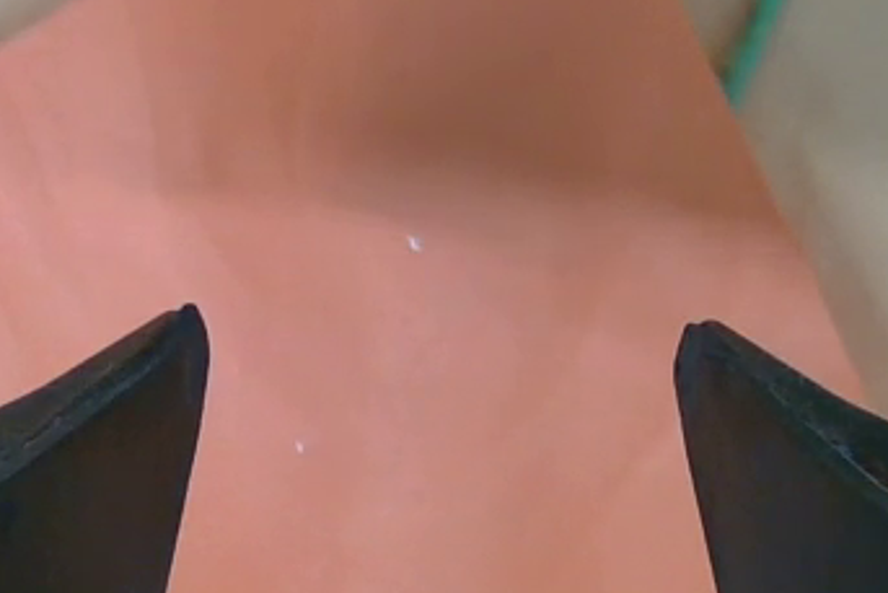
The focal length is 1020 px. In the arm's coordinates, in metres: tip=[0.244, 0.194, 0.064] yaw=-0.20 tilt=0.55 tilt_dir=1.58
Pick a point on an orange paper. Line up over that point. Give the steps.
Orange paper: at (397, 120)
Going straight down, the gripper lands at: (475, 221)
Offset right in the picture ≈ -0.015 m
Offset up in the picture ≈ 0.022 m
Picture right, in the arm's axes = (cos(yaw), sin(yaw)) = (cos(-0.20), sin(-0.20)) = (0.980, -0.199)
Picture up, in the arm's axes = (-sin(yaw), cos(yaw)) = (0.199, 0.980)
Move = offset right * picture right + offset up * picture up = -0.015 * (0.980, -0.199) + 0.022 * (0.199, 0.980) = (-0.010, 0.025) m
New position = tip + move = (0.244, 0.194) + (-0.010, 0.025) = (0.234, 0.219) m
Distance to move = sqrt((-0.010)^2 + 0.025^2) = 0.027 m
Lined up already (within 0.02 m)? 0.027 >= 0.02, so no
